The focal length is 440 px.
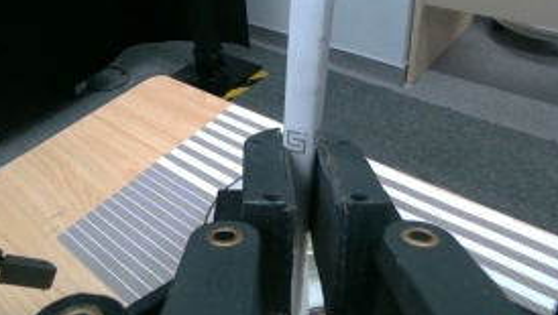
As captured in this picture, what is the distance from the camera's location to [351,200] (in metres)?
0.077

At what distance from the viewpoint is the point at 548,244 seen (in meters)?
0.439

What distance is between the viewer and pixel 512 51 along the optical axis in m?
1.761

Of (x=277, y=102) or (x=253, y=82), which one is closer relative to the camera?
(x=277, y=102)

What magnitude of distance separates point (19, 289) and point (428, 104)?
55.29 inches

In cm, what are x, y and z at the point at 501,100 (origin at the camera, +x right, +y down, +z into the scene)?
(76.7, -19.8, 154.6)

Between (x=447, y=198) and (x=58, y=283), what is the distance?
0.420 metres

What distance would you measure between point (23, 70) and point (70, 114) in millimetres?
261

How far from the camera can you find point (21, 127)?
1653 mm

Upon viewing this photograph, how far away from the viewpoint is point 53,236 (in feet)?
1.617

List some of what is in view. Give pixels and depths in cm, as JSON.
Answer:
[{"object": "upright white chopstick", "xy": [304, 68], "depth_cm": 8.7}]

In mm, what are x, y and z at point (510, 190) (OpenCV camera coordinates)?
(636, 89, 1249)

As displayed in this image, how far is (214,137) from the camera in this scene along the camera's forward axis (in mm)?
602

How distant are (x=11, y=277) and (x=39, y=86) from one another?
1.423 metres

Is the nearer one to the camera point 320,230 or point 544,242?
point 320,230

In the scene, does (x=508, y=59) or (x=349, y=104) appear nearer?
(x=349, y=104)

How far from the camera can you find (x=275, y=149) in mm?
96

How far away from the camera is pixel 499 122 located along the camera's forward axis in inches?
57.43
